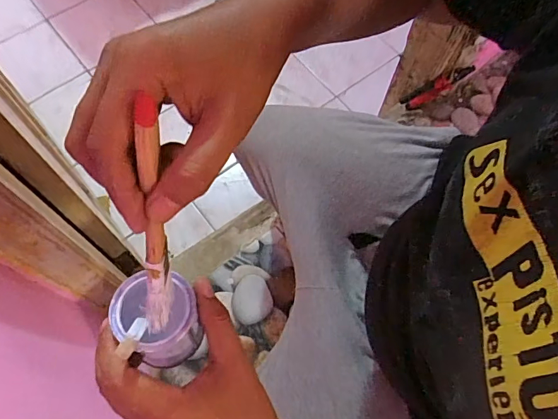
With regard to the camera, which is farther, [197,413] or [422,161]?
[422,161]

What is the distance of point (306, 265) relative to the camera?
0.594 meters

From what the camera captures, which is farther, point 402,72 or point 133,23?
point 133,23

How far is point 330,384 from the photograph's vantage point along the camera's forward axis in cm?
53.4

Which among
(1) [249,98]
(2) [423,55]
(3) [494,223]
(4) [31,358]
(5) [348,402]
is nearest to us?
(1) [249,98]

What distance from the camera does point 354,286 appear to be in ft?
1.951

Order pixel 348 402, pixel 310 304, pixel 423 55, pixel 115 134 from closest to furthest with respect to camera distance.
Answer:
pixel 115 134 → pixel 348 402 → pixel 310 304 → pixel 423 55

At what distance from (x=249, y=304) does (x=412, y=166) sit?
17.68 inches

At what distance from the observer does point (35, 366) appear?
0.420 meters

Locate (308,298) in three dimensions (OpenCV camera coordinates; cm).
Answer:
(3.9, 11.7, 58.1)

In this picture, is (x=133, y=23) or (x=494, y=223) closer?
(x=494, y=223)

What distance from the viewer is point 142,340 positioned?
0.287 meters

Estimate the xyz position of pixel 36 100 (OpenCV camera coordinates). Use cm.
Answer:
(-78.9, -35.5, 143.6)

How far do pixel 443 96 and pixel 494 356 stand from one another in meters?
0.905

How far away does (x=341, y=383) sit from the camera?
0.533 m

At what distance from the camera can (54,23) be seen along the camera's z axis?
153.8cm

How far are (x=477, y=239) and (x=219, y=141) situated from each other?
0.214 m

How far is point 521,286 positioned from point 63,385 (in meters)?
0.438

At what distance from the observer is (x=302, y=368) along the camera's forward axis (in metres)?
0.548

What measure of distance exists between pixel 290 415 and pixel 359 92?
1.273 metres

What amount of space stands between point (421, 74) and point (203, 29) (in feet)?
3.047

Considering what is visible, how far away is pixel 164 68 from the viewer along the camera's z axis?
20.1 cm

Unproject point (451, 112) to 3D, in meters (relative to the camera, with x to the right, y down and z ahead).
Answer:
(0.420, -0.235, 1.071)
